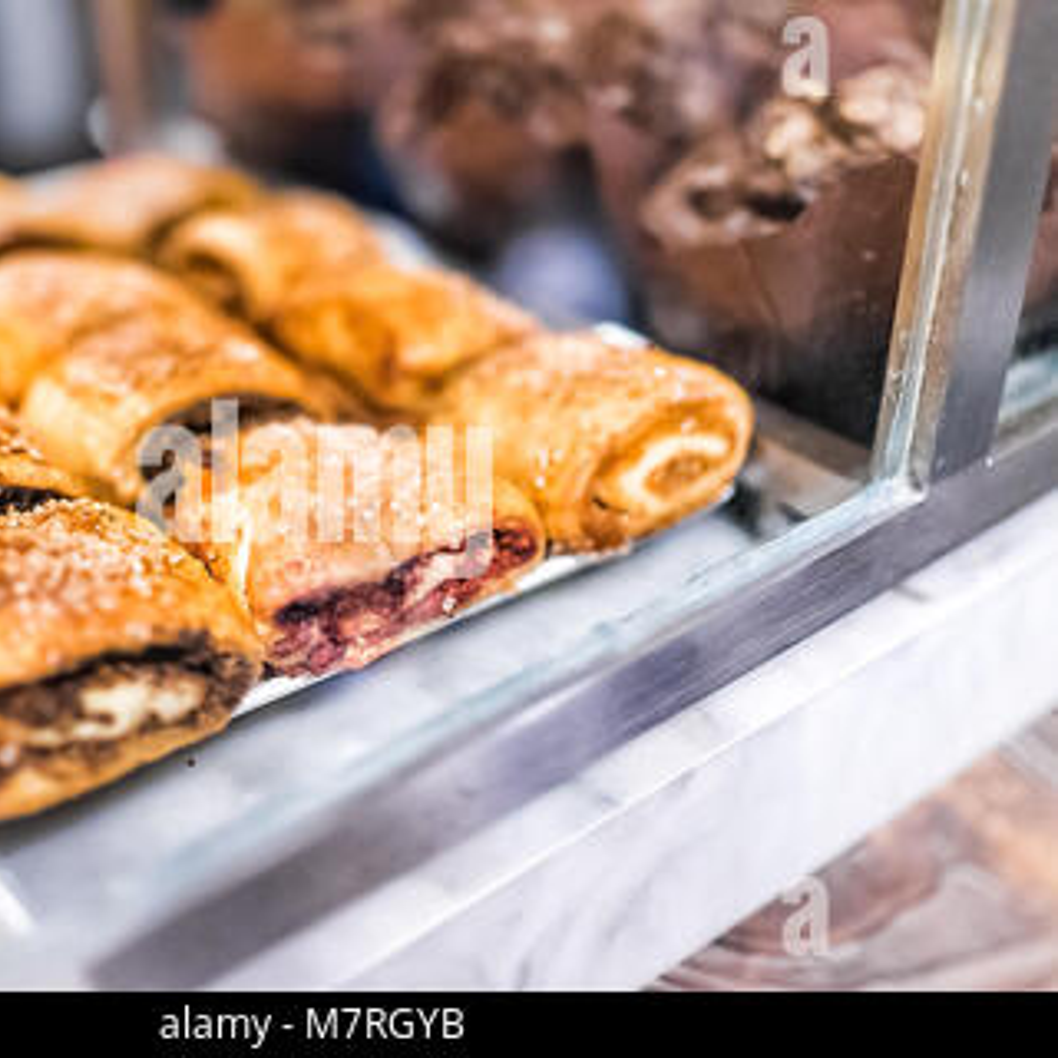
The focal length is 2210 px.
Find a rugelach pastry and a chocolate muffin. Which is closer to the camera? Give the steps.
Rugelach pastry: pixel (57, 652), depth ≈ 42.6 cm
Chocolate muffin: pixel (791, 243), depth ≈ 51.9 cm
Compare the depths: 42.6 < 51.9
Closer: rugelach pastry
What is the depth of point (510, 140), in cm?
62.9
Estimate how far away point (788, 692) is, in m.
0.478
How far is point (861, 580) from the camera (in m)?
0.493
